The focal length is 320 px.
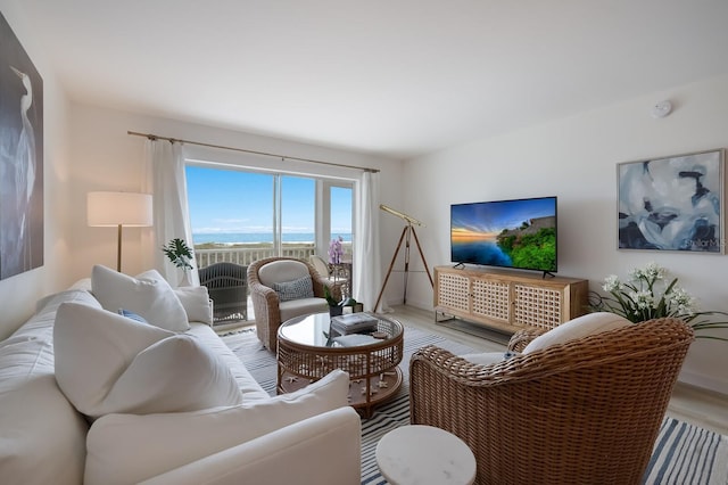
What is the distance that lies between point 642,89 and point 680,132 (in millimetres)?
458

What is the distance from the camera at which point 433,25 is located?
187cm

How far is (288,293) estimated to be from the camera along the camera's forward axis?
338cm

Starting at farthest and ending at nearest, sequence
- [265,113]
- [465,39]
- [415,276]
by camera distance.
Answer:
[415,276], [265,113], [465,39]

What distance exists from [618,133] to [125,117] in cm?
466

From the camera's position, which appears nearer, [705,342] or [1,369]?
[1,369]

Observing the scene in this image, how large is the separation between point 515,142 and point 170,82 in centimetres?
349

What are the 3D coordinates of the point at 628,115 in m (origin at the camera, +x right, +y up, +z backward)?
(2.33, 1.12, -2.85)

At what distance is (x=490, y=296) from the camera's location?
11.5 feet

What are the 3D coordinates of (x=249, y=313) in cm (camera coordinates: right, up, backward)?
(-149, -92, -421)

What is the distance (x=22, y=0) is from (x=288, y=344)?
91.2 inches

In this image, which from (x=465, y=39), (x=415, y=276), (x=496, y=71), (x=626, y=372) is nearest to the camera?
(x=626, y=372)

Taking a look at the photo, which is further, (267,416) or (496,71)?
(496,71)

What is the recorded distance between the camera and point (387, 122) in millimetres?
3471

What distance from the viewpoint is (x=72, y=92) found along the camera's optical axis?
2771 mm

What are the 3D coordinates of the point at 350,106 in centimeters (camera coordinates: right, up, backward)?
(-12, 128, -304)

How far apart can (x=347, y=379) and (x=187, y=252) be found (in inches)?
108

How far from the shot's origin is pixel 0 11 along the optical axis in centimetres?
138

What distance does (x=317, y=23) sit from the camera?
1.85 m

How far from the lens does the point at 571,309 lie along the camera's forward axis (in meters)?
2.89

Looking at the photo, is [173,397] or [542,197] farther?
[542,197]

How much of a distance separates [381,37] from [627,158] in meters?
2.45

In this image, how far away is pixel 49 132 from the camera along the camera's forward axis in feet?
7.32
